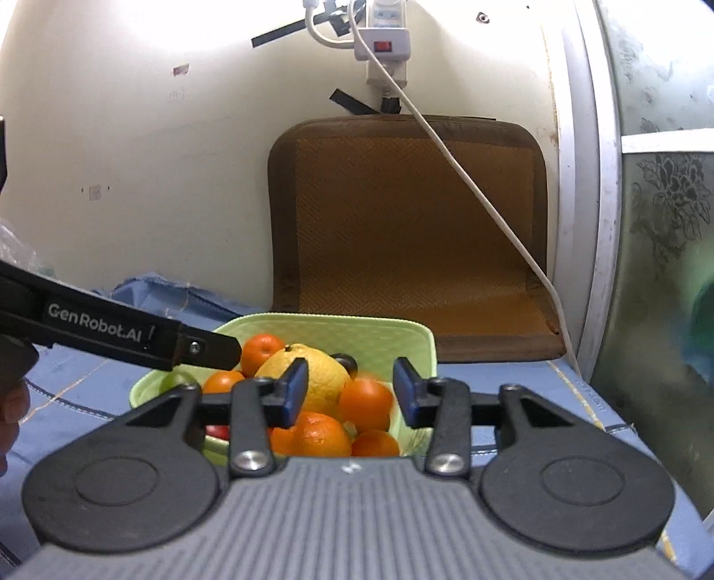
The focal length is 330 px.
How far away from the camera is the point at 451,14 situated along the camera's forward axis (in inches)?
13.76

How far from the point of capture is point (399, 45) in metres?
0.319

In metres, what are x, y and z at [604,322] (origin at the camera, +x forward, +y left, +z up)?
(0.365, -0.359, -0.050)

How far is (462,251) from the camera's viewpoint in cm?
42.6

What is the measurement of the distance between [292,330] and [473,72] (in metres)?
0.418

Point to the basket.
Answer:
[383,335]

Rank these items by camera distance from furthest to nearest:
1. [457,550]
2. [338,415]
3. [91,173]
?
[91,173] > [338,415] > [457,550]

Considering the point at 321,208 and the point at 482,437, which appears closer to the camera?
the point at 482,437

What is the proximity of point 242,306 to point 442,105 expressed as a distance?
15.76 inches

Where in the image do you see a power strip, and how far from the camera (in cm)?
[385, 40], 31.7 cm

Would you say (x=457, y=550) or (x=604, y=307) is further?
(x=604, y=307)

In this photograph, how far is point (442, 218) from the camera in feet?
1.357

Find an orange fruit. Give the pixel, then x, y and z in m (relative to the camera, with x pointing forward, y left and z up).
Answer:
(366, 403), at (0.173, -0.009, -0.064)

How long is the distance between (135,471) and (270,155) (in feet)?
1.379

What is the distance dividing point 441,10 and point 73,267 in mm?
793

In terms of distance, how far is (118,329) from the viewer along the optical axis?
0.096 metres

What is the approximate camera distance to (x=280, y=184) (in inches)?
16.28

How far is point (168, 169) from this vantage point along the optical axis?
0.439 metres

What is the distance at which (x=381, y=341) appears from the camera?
0.920 feet

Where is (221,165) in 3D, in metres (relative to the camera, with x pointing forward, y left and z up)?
(0.434, 0.186, 0.175)
